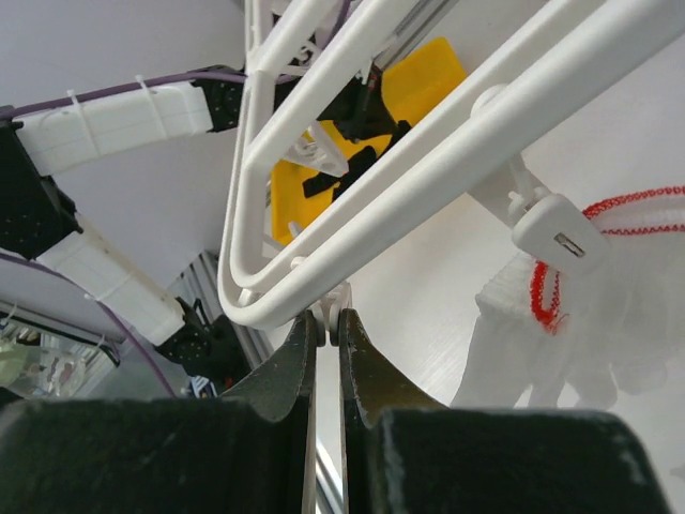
Question: What depth would a depth sensor at the camera report for the spot at pixel (404, 293)?
Answer: 0.571 m

Question: Need depth of the spot at pixel (439, 248) from the camera.
Answer: 0.570 m

Question: The spot at pixel (466, 230) and the spot at pixel (400, 401): which one is nearer to the camera?
Answer: the spot at pixel (400, 401)

